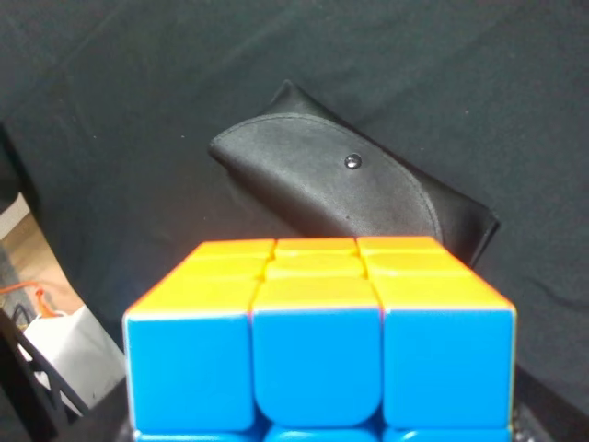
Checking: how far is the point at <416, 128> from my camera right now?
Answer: 13.7 in
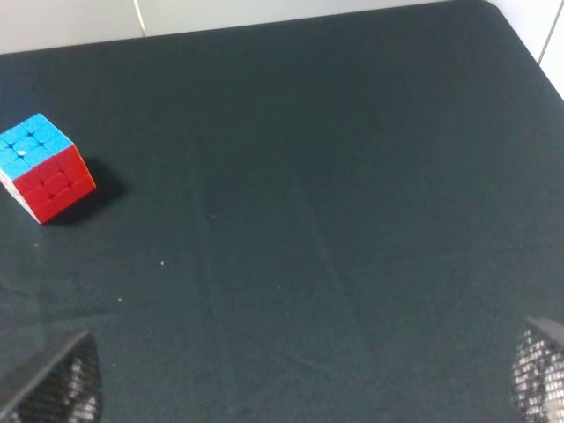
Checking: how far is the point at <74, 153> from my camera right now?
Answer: 17.6 in
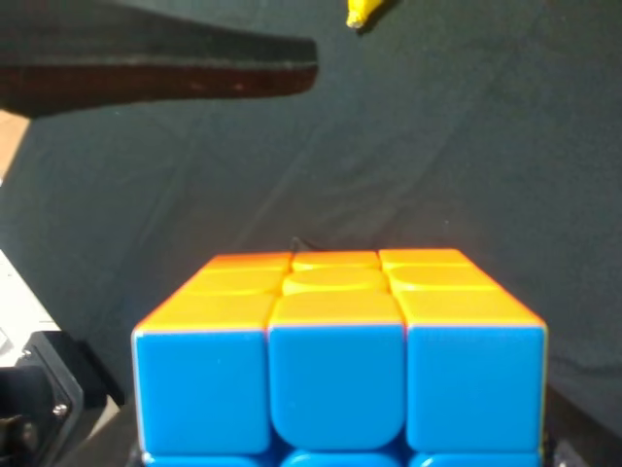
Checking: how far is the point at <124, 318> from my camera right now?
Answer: 21.2 in
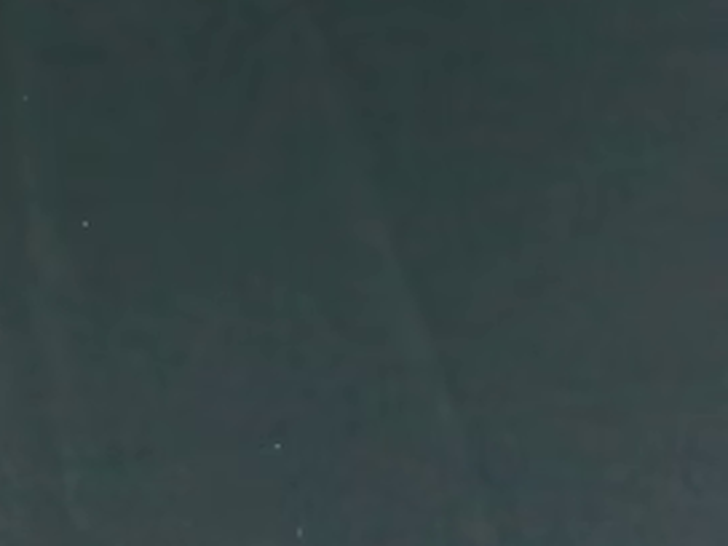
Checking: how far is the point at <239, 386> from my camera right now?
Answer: 17.2 in
